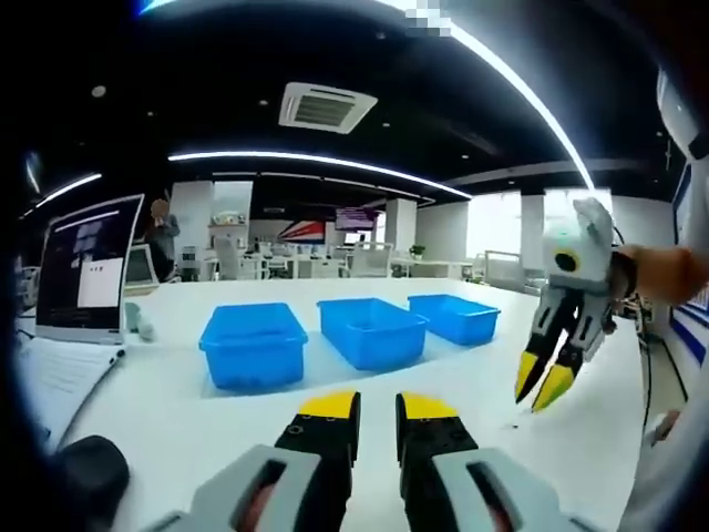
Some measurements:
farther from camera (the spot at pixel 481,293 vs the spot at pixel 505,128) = the spot at pixel 505,128
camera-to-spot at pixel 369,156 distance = 355.9 centimetres
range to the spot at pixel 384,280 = 112.3 centimetres
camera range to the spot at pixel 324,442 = 6.6 centimetres
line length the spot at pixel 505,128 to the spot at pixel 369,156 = 229.5 centimetres
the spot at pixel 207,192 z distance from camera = 359.7 centimetres
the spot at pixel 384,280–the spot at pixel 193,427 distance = 102.9 centimetres
